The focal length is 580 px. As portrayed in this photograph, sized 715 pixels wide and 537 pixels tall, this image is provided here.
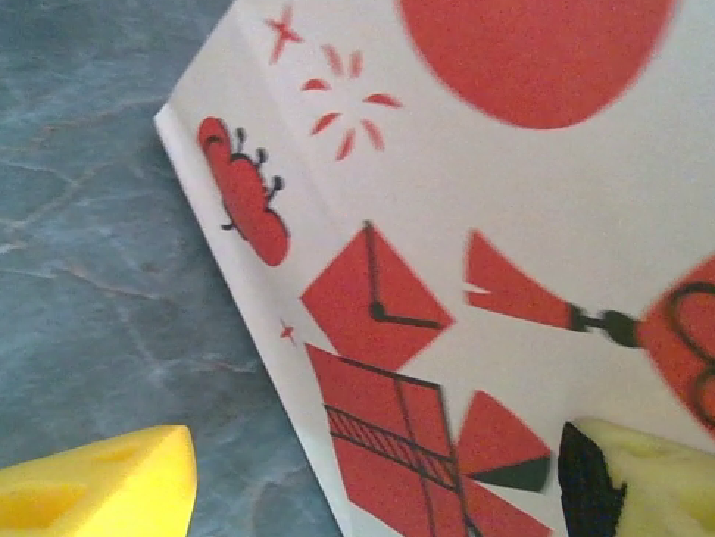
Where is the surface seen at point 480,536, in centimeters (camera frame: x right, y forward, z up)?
(2.5, 11.8, -5.3)

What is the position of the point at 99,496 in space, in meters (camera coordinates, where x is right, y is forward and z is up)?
(-0.031, 0.070, -0.027)

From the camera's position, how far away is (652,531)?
6.4 cm

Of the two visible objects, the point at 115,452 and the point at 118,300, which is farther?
the point at 118,300

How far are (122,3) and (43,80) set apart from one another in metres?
0.034

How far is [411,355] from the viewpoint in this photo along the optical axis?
0.111 metres

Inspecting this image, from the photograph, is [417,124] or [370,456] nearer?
[417,124]

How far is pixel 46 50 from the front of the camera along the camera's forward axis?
0.154 metres

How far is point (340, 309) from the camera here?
0.122 m

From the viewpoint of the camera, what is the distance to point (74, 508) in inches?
2.68

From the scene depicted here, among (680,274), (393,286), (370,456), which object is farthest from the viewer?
(370,456)

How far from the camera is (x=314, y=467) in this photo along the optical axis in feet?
0.527

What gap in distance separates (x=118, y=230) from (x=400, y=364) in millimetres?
88

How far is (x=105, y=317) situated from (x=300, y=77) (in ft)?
0.278

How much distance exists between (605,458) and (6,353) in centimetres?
13.1

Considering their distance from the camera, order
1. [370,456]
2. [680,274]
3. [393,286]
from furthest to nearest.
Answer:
1. [370,456]
2. [393,286]
3. [680,274]

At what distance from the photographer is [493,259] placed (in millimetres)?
89

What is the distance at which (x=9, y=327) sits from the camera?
0.458 ft

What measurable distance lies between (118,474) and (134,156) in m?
0.107

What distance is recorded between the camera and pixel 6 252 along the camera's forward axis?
142 mm

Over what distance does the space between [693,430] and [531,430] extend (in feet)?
0.085

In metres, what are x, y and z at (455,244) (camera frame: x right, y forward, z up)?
(0.016, 0.093, 0.004)

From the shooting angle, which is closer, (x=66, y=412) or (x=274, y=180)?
(x=274, y=180)
